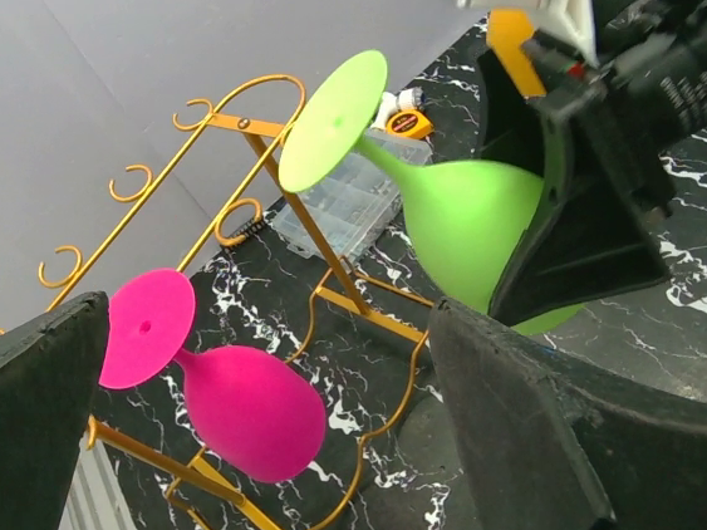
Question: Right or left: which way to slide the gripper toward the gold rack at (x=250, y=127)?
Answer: left

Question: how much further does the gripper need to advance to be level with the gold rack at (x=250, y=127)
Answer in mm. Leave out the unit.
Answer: 229

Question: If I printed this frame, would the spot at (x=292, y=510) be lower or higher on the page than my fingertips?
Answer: lower

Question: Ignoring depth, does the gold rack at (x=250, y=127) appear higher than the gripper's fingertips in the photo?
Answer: yes

